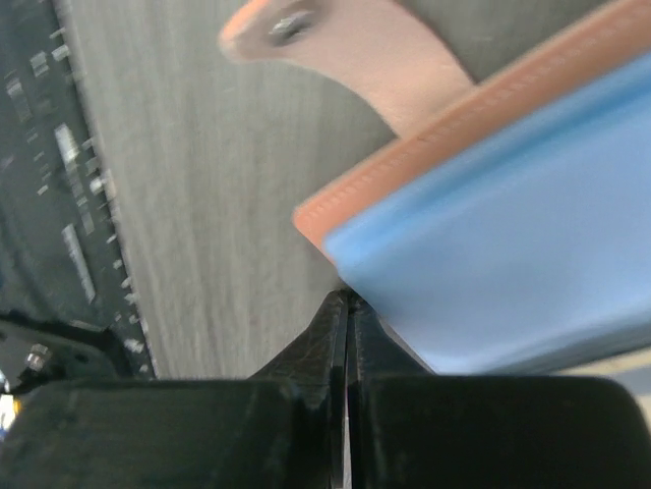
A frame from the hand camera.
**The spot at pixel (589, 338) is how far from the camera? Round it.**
~0.12 m

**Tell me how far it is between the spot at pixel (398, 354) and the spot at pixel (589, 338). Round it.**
~0.06 m

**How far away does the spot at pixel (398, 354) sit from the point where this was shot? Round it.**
~0.09 m

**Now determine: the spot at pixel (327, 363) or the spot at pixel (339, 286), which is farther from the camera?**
the spot at pixel (339, 286)

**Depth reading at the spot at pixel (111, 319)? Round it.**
~0.19 m

